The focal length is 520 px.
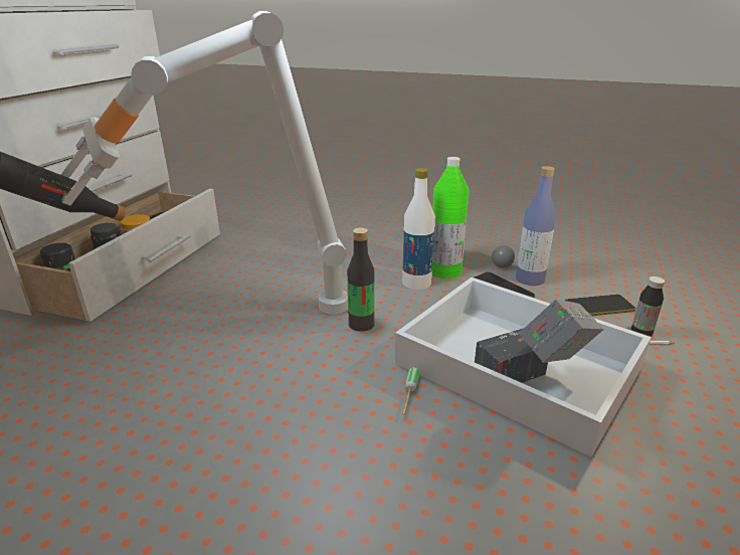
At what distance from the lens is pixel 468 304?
4.073 ft

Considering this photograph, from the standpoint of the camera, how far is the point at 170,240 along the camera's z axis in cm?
141.8

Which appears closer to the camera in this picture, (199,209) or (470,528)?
(470,528)

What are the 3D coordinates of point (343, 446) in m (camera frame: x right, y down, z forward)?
(-0.044, 0.282, 0.869)

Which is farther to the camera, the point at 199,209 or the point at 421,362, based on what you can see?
the point at 199,209

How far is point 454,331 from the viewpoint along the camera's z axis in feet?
3.82

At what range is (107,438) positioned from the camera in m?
0.89

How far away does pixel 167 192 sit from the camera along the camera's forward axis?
162.6cm

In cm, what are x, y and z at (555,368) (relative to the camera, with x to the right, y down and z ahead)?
(37.3, 18.3, 104.5)

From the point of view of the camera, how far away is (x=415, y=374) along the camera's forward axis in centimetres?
100.3

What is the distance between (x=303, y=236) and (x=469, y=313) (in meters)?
0.64

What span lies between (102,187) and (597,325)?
3.899ft

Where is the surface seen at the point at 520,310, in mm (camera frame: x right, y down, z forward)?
(338, 74, 1171)

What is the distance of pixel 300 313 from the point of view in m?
1.24

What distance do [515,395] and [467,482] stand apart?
0.587 ft

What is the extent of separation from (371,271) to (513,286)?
16.85 inches

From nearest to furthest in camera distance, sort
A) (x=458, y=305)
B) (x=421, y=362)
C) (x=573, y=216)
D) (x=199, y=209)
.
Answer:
(x=421, y=362), (x=458, y=305), (x=199, y=209), (x=573, y=216)

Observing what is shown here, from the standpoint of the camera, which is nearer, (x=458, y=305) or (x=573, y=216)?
(x=458, y=305)

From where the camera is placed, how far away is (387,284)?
4.486ft

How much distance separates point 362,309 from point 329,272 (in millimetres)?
122

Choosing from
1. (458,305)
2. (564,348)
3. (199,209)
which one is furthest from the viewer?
(199,209)

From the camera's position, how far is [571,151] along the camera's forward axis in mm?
2567

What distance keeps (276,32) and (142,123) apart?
27.86 inches
